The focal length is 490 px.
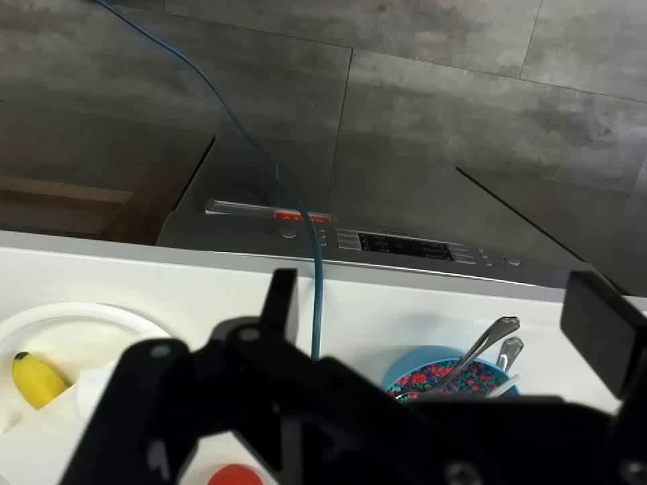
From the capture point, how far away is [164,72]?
1.305 meters

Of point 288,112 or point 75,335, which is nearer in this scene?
point 75,335

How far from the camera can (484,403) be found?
0.096m

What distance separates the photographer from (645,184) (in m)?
1.517

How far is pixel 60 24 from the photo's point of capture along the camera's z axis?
4.098ft

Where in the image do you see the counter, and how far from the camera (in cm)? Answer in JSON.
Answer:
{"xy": [198, 283], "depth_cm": 51.6}

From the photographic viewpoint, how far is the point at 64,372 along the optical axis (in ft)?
1.754

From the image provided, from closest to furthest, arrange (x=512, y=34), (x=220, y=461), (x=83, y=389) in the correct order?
(x=83, y=389) < (x=220, y=461) < (x=512, y=34)

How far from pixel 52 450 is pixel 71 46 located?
3.544 feet

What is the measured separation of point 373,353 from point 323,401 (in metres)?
0.493

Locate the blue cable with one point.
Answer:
(317, 309)

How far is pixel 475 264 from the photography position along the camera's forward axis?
63.1cm

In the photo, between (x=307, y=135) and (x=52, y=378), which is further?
(x=307, y=135)

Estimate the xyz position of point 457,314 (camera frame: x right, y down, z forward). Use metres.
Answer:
(0.153, 0.082, 0.557)

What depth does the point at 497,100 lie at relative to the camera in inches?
54.76

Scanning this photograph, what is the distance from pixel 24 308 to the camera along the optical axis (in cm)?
50.9

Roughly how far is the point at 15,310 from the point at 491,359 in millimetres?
519

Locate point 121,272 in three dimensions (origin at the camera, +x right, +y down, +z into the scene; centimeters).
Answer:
(-20.3, 3.0, 50.4)

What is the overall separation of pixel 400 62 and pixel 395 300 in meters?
0.972
